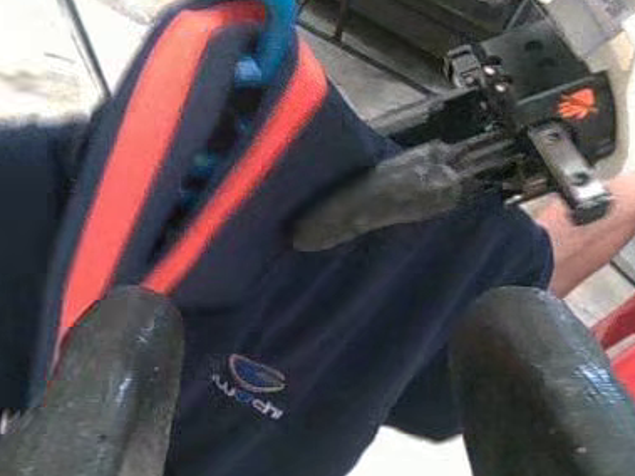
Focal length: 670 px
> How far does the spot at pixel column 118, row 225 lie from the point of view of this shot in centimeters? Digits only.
18.2
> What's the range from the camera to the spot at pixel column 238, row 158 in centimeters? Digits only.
20.5
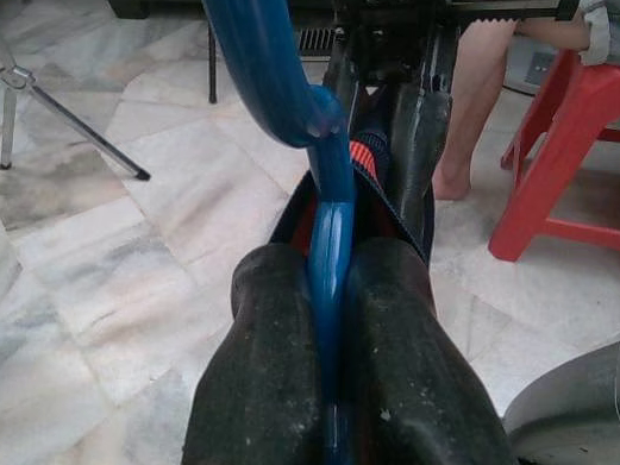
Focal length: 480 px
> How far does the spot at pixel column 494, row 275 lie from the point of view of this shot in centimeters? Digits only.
100.8
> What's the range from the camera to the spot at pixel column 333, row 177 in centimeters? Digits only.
8.6
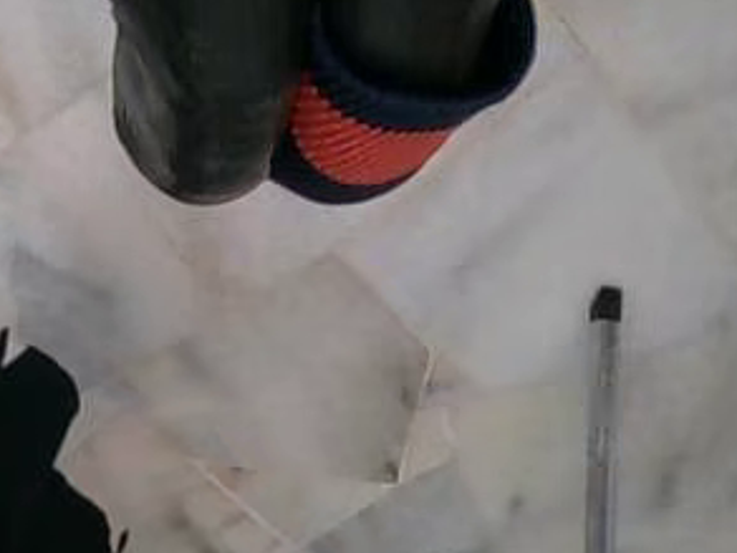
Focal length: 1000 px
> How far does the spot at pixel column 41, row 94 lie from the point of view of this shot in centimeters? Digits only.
82.1
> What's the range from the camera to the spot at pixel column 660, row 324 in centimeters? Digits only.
101.9
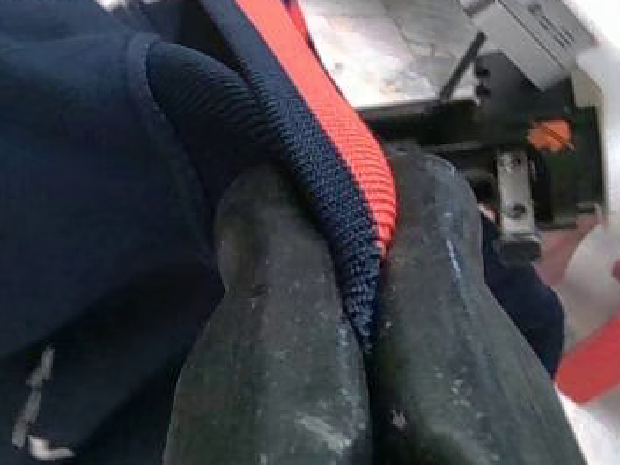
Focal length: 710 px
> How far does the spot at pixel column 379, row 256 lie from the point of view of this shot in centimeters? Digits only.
7.2
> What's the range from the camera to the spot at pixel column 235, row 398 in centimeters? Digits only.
5.8
